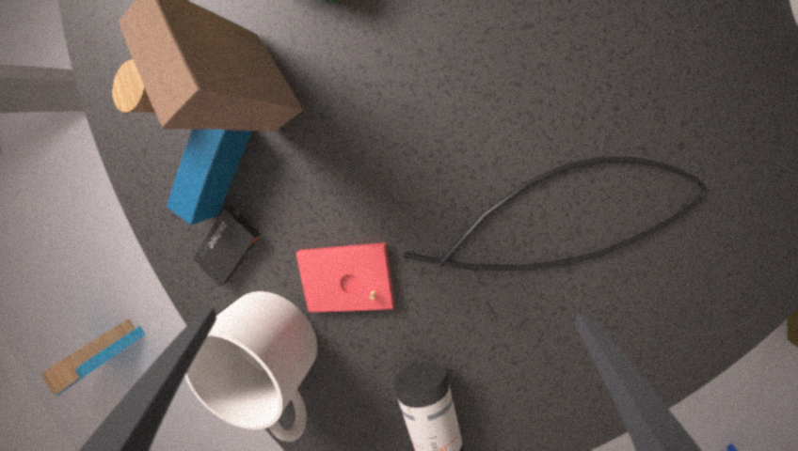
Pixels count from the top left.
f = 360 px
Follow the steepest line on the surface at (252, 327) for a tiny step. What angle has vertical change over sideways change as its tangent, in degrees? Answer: 90
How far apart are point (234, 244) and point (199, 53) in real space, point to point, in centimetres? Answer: 16.8
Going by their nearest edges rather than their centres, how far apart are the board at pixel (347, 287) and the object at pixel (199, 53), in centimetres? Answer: 9.7
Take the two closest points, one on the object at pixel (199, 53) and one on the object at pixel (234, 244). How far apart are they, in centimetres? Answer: 7.4
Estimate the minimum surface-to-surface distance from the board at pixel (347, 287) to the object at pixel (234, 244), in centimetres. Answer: 3.6
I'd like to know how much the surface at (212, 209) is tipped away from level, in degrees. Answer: 90
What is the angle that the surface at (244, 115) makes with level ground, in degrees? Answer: 90
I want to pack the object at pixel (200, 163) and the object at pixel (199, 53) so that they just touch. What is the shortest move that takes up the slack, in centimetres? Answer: 1.3
